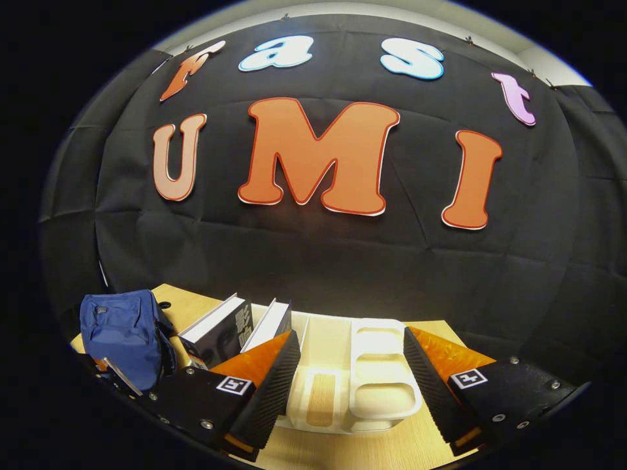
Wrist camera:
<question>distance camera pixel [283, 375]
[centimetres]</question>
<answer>About 9.6 centimetres from the camera.</answer>
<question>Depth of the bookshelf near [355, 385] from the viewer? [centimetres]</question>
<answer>Approximately 21.0 centimetres.</answer>
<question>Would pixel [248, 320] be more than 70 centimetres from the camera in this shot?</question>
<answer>no</answer>
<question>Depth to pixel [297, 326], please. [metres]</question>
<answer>It's 0.366 metres away.</answer>
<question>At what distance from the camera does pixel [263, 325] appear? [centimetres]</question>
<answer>The camera is 25.5 centimetres from pixel [263, 325].</answer>
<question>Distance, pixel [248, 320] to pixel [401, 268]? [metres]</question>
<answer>About 0.404 metres, straight-line.</answer>
